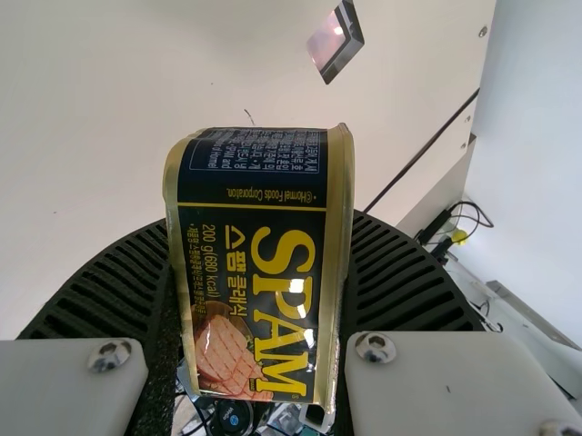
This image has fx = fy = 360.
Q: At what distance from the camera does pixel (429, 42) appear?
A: 0.390 m
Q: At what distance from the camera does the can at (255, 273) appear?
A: 0.097 m
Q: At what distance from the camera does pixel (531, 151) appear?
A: 0.729 m
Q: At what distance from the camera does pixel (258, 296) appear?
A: 0.100 m
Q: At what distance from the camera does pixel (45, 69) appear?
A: 0.168 m
